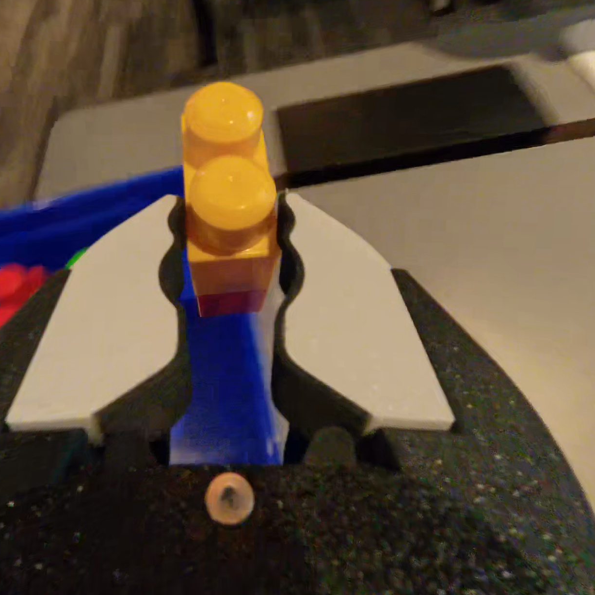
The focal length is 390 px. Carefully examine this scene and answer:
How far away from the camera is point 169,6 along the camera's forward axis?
1.761 m

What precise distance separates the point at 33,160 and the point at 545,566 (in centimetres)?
187.3

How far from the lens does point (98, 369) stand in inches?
2.69

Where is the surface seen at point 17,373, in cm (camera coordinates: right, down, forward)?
(-5.0, 1.3, 6.5)

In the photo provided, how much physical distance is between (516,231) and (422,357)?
0.314 meters

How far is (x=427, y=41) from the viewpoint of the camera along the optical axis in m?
0.437

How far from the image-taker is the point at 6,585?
0.044 metres

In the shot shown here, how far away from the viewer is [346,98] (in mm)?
410

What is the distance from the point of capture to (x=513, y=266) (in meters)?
0.338

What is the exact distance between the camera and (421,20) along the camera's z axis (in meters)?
1.607

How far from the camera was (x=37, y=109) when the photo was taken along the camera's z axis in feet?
5.011

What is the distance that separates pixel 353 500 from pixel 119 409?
3.8 centimetres

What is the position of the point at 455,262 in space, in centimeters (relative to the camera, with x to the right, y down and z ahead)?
(12.2, -3.3, 34.0)

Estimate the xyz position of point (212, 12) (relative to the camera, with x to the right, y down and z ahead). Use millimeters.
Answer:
(-429, -1442, 1720)

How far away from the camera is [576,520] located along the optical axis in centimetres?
6.5

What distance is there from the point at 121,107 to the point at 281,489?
1.623 ft
